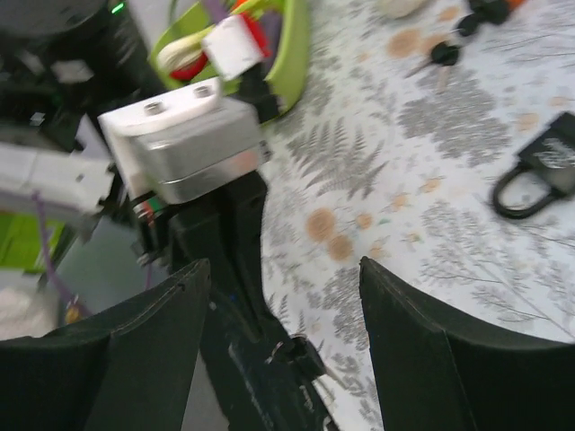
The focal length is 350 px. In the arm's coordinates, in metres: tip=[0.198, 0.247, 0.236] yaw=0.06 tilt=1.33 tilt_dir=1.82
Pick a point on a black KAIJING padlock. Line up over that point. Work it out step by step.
Black KAIJING padlock: at (548, 157)
Spot straight below the gripper: (437, 317)
Gap right in the image ≈ 0.109 m
Gap up in the image ≈ 0.111 m
Image right, in the arm's axes = (cos(yaw), sin(yaw)) = (cos(0.06), sin(0.06)) = (0.998, 0.060)
Image up, in the arm's axes = (-sin(yaw), cos(yaw)) = (-0.060, 0.998)
Move = gap right × image right + gap up × image up = 0.109 × (0.998, 0.060) + 0.111 × (-0.060, 0.998) = (0.102, 0.117) m
New position = tip + move = (0.198, 0.247) + (0.102, 0.117) = (0.300, 0.364) m
Distance to move = √(0.102² + 0.117²) = 0.155 m
Lined up to begin with (within 0.02 m)? 0.155 ≥ 0.02, so no
